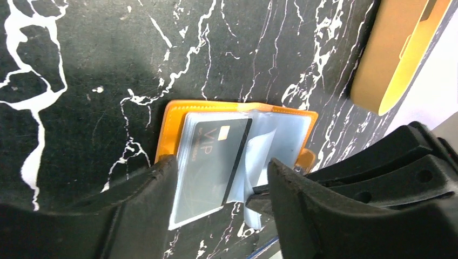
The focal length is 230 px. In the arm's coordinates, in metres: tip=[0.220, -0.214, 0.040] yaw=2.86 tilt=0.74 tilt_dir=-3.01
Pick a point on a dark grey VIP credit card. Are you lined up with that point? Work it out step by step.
Dark grey VIP credit card: pixel (220, 136)
Spot straight below the gripper: (202, 144)
Offset right in the image: about 0.016 m
Offset up in the image: about 0.000 m
Image right, in the arm's axes = (cos(yaw), sin(yaw)) = (cos(2.86), sin(2.86)) = (-0.961, 0.278)
Image up, in the arm's axes = (-sin(yaw), cos(yaw)) = (-0.278, -0.961)
Move = offset right * image right + offset up * image up = 0.016 * (-0.961, 0.278) + 0.000 * (-0.278, -0.961) = (-0.015, 0.004) m
Goal = tip + move = (0.220, -0.214) + (-0.015, 0.004) = (0.205, -0.210) m
Length of the move = sqrt((-0.015)^2 + 0.004^2) = 0.016 m
Lined up (within 0.02 m)? 0.016 < 0.02, so yes
